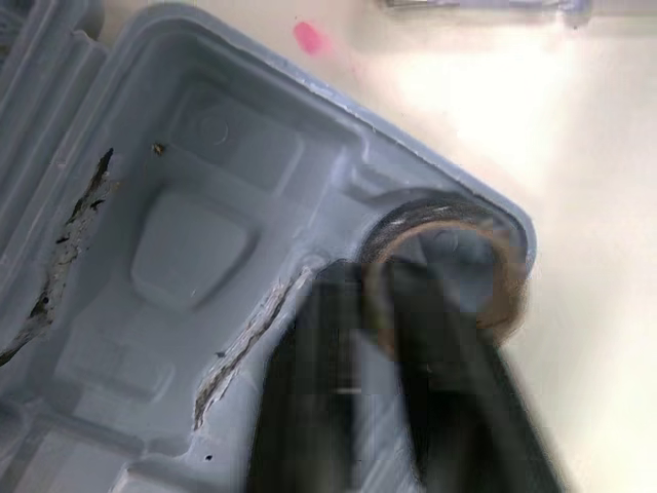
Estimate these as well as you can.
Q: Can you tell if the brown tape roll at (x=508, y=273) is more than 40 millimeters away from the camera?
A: yes
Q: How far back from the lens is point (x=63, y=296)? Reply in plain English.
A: Measured from the camera, point (x=63, y=296) is 104 millimeters away.
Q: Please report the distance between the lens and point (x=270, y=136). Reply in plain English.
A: The camera depth at point (x=270, y=136) is 111 millimeters.
